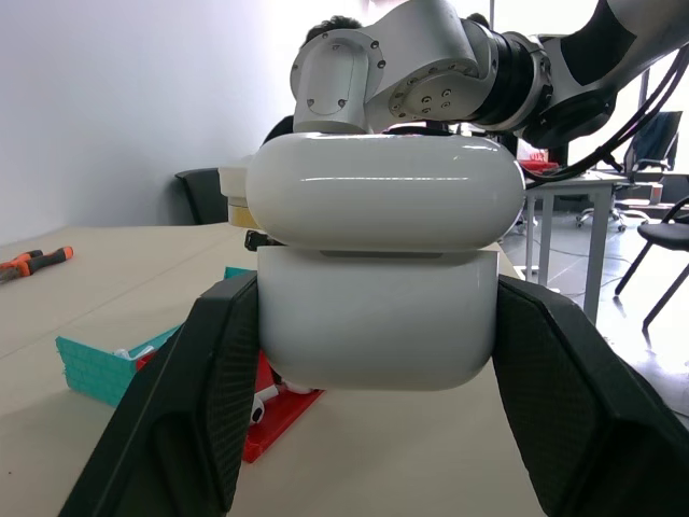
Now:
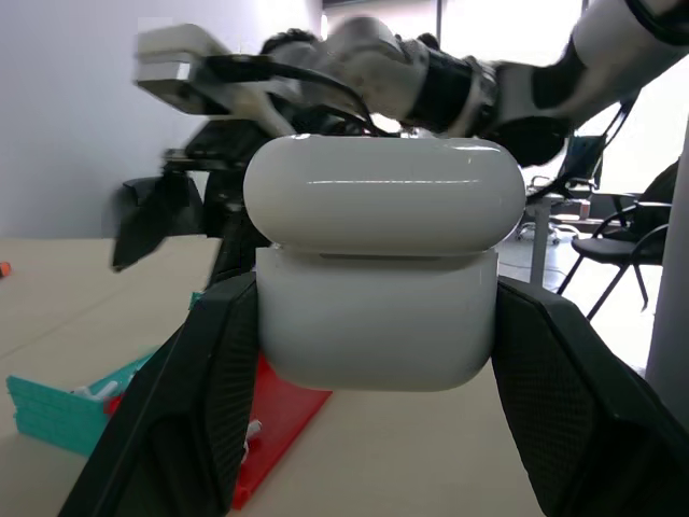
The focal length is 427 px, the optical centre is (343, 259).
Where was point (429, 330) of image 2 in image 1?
moved
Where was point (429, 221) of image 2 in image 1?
moved
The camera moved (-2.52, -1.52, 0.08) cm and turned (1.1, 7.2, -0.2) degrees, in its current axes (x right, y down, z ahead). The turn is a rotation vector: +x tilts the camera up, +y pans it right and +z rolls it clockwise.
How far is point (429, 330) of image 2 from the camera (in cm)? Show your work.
Same point in image 1: it moved, so can't triangulate
Estimated depth ≈ 8.3 cm
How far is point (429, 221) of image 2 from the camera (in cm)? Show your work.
Same point in image 1: it moved, so can't triangulate
Estimated depth ≈ 7.7 cm
